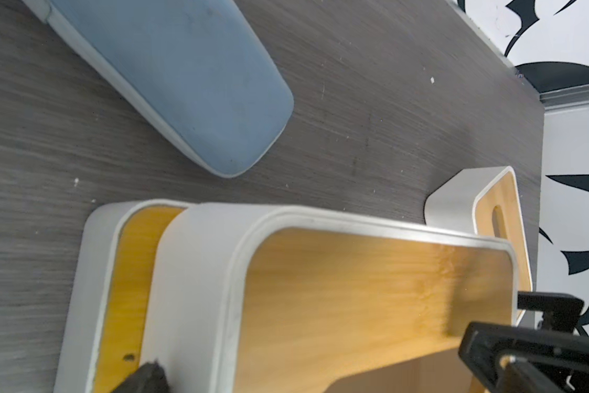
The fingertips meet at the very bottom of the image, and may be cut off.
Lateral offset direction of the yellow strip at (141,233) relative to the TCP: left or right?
Hmm, left.
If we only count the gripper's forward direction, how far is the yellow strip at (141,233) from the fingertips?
Roughly 4.2cm ahead of the tips.
